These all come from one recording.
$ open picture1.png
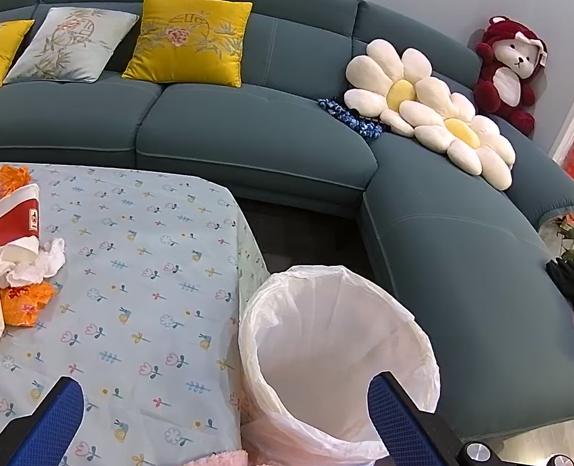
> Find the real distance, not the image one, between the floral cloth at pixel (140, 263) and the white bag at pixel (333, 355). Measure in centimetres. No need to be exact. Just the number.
32
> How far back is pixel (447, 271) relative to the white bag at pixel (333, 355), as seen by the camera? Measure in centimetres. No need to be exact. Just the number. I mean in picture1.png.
16
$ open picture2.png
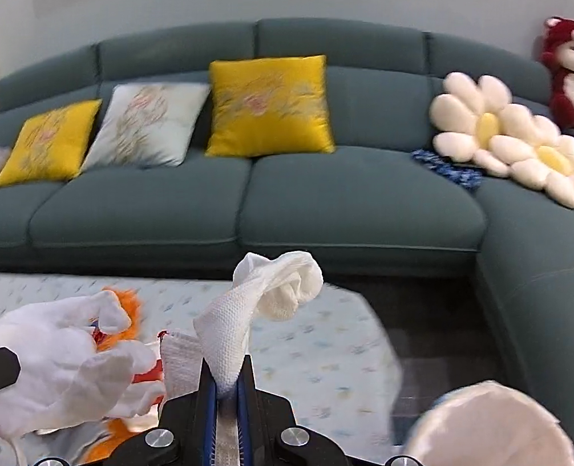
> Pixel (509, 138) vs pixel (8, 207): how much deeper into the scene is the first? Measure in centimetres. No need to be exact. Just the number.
17
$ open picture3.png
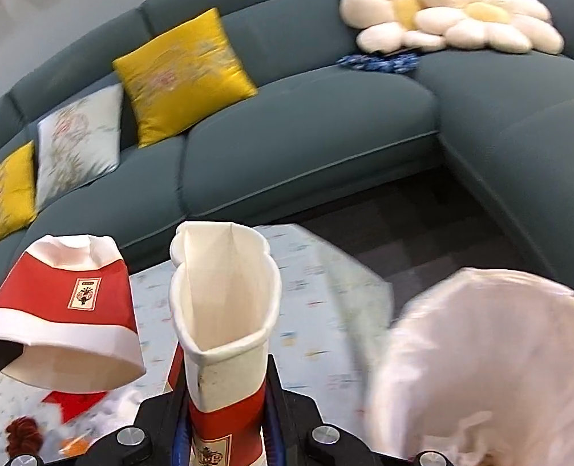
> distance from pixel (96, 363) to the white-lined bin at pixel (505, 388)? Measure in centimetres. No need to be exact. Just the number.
44
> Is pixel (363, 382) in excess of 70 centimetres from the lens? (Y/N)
N.
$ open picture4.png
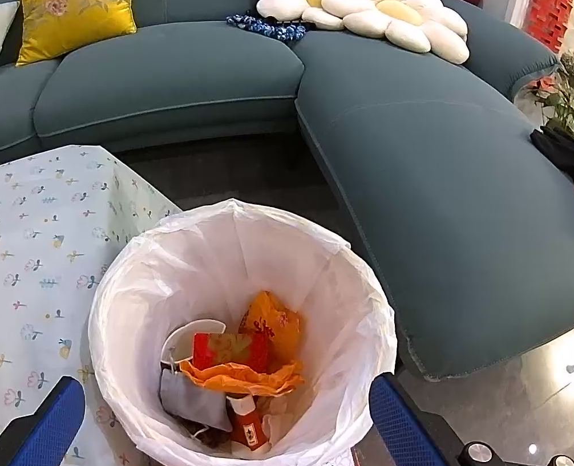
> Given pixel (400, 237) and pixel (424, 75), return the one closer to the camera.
pixel (400, 237)
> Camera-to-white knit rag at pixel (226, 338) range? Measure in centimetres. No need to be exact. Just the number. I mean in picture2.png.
11
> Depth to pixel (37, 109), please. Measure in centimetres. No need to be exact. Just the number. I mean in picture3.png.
120
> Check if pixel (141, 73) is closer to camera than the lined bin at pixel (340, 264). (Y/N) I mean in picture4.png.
N.
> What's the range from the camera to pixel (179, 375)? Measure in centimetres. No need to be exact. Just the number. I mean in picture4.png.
37
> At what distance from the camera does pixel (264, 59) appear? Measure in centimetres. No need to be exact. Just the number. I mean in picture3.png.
115
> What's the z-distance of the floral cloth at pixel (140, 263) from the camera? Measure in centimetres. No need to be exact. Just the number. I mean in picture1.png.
42
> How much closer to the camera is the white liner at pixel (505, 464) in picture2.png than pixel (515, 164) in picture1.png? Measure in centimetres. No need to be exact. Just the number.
90
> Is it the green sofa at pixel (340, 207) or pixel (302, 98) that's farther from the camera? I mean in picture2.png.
pixel (302, 98)
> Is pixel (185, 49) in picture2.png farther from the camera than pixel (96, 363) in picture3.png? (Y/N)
Y.
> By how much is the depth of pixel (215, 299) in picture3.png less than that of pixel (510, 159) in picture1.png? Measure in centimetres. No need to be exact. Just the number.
114
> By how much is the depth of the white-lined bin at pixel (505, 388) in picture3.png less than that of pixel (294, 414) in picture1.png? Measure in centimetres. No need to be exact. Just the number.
16
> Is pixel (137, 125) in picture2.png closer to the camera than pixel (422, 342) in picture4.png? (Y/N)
N.
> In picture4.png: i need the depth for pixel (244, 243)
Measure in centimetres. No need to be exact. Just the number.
37
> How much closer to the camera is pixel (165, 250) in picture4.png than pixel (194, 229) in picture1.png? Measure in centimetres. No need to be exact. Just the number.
17
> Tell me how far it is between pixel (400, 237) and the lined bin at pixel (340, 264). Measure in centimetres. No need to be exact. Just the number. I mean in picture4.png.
21
